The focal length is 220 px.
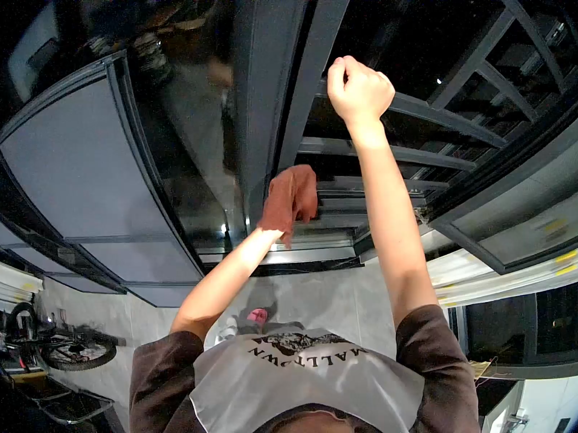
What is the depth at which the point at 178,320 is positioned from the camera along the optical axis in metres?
0.28

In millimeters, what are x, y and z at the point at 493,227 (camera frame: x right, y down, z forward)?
(741, 34, 546)

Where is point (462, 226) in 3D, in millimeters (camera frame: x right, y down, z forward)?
(603, 32, 598)

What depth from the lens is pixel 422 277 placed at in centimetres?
23.9

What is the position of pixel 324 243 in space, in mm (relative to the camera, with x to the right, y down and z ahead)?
(197, 149, 1208)

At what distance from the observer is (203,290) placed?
305mm

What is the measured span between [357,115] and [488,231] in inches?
29.01

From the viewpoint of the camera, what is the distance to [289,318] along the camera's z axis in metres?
1.20

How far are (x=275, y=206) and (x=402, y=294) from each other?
0.21 m

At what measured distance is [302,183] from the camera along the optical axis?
1.281 feet

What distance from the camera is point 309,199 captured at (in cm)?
41.7

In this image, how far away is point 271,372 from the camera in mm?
205

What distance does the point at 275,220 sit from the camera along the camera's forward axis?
331 mm

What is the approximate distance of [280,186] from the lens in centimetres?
32.9
